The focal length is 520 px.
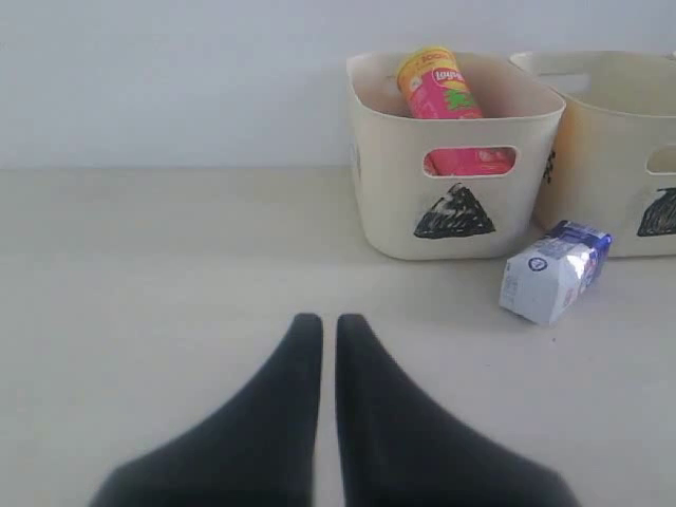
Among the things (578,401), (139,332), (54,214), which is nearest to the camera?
(578,401)

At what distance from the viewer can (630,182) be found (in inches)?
17.64

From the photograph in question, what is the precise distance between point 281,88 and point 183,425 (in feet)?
1.37

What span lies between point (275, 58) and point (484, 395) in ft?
1.43

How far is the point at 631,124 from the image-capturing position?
1.383 ft

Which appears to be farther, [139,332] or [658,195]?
[658,195]

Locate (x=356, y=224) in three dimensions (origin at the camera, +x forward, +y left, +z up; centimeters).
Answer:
(55.0, -2.2, 0.6)

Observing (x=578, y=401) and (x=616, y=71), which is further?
(x=616, y=71)

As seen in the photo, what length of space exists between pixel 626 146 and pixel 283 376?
43.6 centimetres

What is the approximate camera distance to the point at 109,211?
0.57 meters

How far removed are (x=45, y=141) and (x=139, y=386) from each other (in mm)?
416

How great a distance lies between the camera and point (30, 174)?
0.65m

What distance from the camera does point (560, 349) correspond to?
1.283 ft

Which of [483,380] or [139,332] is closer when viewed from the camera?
[483,380]

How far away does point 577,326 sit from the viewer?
412 mm

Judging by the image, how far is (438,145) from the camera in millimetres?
414

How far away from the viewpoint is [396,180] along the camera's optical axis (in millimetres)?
440

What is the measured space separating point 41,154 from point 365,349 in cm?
67.4

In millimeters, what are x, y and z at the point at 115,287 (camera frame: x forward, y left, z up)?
(454, 191, -50)

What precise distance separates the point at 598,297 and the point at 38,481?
0.43 m

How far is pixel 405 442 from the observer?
0.212 feet

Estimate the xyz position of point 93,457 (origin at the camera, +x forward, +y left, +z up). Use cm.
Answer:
(31.1, 14.3, -13.5)

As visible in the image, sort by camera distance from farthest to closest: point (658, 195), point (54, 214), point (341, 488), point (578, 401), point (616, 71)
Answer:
point (616, 71), point (54, 214), point (658, 195), point (578, 401), point (341, 488)
